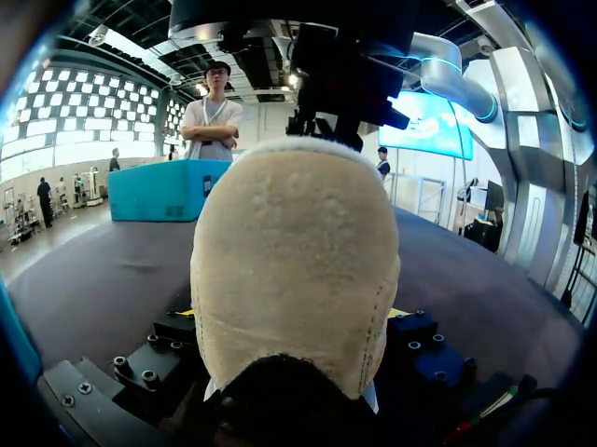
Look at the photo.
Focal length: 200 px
Q1. does point 408,306 sit further than 6.4 centimeters away from the lens
A1. yes

Q2. does point 466,222 sit further than 500 centimeters away from the lens
A2. no

Q3. does point 161,287 sit further than 40 centimeters away from the lens
A3. no

Q4. does point 383,154 sit further than 700 centimeters away from the lens
A4. no

Q5. does point 181,193 sit further than 49 centimeters away from the lens
A5. no

Q6. does point 411,357 sit further than 2.6 centimeters away from the lens
A6. yes

